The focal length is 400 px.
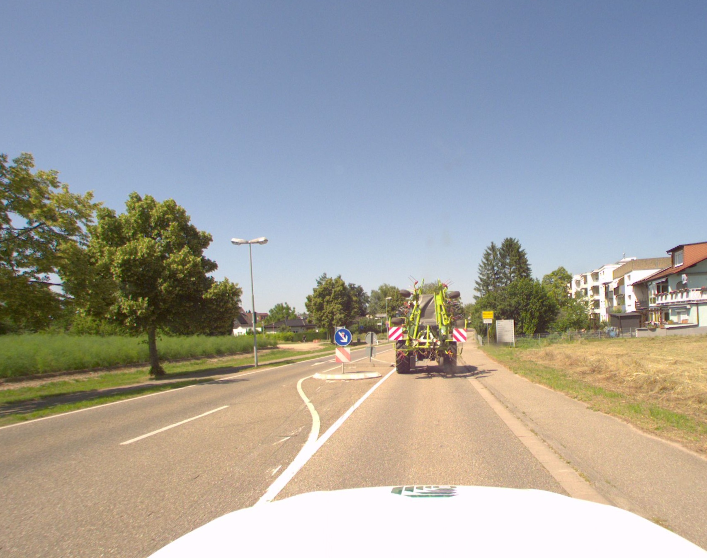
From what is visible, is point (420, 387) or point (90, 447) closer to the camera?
point (90, 447)

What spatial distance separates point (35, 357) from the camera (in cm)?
2451

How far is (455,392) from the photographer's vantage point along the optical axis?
9.90 metres

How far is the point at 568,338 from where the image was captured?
3215cm

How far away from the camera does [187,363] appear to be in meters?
31.6

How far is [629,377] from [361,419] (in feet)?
27.8

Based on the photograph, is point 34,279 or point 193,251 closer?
point 34,279

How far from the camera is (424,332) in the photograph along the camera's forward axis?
535 inches

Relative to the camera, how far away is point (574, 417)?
19.8 feet

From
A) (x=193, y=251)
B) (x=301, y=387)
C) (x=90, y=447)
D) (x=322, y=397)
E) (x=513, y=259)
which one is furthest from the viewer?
(x=513, y=259)

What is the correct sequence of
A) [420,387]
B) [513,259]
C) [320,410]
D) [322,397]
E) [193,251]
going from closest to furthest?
[320,410] → [322,397] → [420,387] → [193,251] → [513,259]

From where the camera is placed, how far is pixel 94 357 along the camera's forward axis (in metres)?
25.2

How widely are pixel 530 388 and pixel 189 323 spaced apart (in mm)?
16783

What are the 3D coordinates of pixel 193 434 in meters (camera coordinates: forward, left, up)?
(6.64, 2.49, -2.47)

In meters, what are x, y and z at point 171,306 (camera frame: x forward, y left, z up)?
(20.54, 8.31, -1.41)

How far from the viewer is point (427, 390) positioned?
1048 cm

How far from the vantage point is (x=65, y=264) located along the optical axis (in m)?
12.1

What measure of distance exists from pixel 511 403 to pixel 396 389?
363 centimetres

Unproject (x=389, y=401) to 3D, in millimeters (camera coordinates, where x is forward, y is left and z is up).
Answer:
(8972, -850, -2779)

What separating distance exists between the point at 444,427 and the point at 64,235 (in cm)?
1356

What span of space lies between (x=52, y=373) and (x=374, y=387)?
19.8 metres

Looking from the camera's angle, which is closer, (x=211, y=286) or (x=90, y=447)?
(x=90, y=447)

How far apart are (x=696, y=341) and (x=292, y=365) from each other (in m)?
27.5
